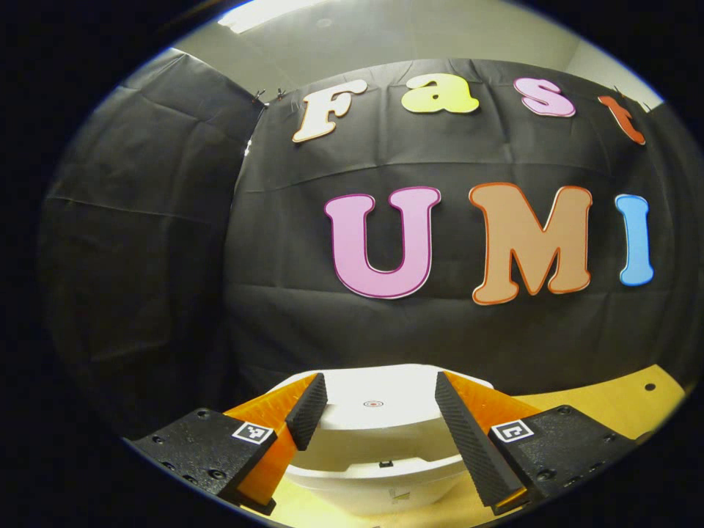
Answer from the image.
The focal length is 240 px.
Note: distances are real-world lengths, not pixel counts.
The distance separating the spot at pixel (x=271, y=114) and the spot at pixel (x=407, y=204) is roughly 31.6 in.
The depth at the spot at pixel (x=483, y=239) is 17.3 in.
The offset in depth of the spot at pixel (x=311, y=257) relative to the spot at pixel (x=407, y=204) is 5.2 in.
The spot at pixel (x=552, y=263) is at a depth of 14.7 in.
Checking the spot at pixel (x=323, y=194) against the spot at pixel (x=271, y=114), the one with less depth is the spot at pixel (x=323, y=194).
Relative to the camera, the spot at pixel (x=207, y=260) sits at a depth of 26.6 in.
